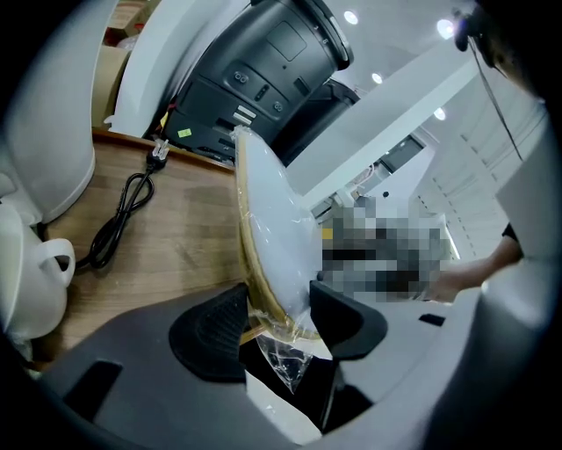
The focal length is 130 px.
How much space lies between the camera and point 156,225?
127 millimetres

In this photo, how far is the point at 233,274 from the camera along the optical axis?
168 millimetres

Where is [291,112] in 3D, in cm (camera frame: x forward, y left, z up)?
(57.4, -5.9, 56.8)

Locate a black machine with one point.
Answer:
(262, 61)

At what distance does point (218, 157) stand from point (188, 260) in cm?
66.0

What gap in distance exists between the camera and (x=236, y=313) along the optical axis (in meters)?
0.073

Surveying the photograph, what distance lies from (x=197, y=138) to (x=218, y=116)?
5.53 inches

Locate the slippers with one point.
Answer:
(271, 214)

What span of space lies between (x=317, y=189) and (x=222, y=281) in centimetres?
63.3

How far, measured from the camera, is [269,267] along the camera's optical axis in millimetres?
96

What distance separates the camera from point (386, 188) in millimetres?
3531

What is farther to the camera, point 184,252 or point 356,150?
point 356,150

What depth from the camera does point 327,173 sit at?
59.8cm

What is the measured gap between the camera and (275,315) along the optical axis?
0.088 meters

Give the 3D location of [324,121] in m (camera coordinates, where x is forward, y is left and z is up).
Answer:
(0.754, -0.306, 0.686)

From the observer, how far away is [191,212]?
0.551 feet

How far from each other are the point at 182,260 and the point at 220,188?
14.3 centimetres

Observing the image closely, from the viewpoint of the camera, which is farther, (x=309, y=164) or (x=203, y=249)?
(x=309, y=164)

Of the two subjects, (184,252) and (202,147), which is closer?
(184,252)
